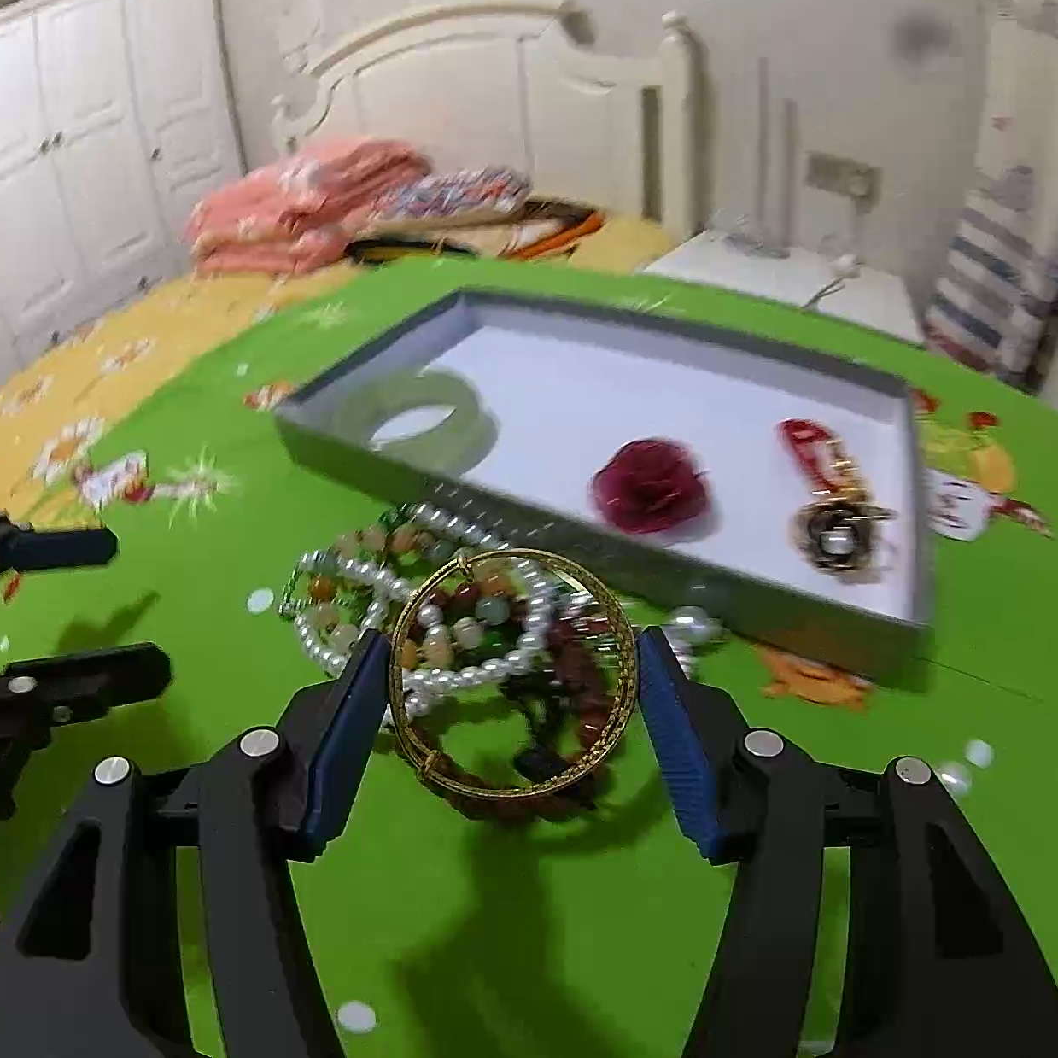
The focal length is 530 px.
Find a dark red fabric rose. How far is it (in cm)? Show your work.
Position in the image: (646, 489)
Edge pixels: (599, 507), (695, 466)
Apparent size = sqrt((695 - 599)^2 + (507 - 466)^2) = 104 px
Real size ≈ 4.1 cm
Distance = focal length * real size / apparent size = 530 * 4.1 / 104 = 20.9 cm
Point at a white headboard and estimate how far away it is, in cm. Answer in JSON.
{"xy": [480, 84], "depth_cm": 108.6}
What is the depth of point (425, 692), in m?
0.15
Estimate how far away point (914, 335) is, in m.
0.66
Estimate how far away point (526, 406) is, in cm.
27.5
